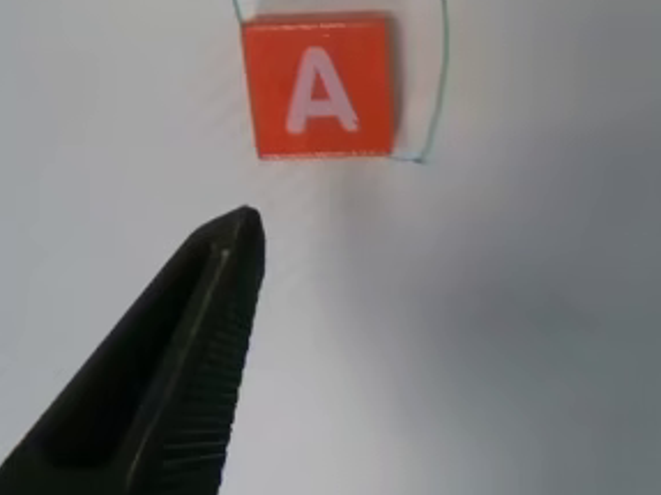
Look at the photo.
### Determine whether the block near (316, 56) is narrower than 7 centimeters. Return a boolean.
True

